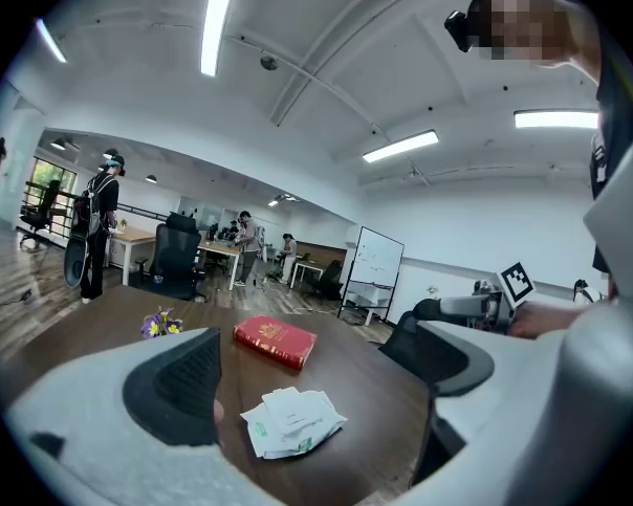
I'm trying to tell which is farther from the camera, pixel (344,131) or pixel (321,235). Between pixel (321,235) and pixel (344,131), the one that lies farther from the camera is pixel (321,235).
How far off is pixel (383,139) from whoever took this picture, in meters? Relative to the camera, pixel (383,139) sits at a depth of 2.35 m.
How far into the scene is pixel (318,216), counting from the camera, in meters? Pixel (318,216) is at a depth of 5.48 m.
